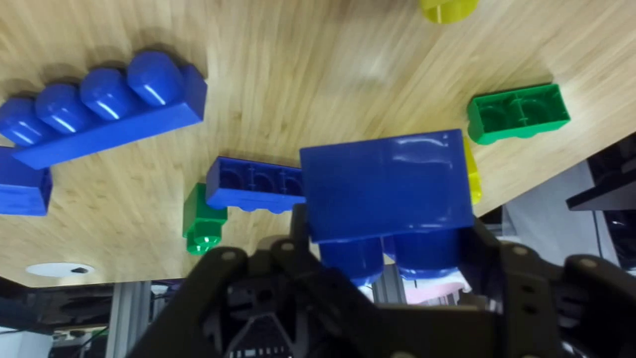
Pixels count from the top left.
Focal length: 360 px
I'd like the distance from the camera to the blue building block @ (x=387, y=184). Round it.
0.14 m
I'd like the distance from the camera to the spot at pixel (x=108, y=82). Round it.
0.19 m
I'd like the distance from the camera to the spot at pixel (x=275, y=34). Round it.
0.20 m
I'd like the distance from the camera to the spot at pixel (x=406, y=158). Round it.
0.14 m
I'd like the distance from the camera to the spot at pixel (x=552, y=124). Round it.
0.27 m
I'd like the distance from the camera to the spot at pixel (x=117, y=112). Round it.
0.20 m
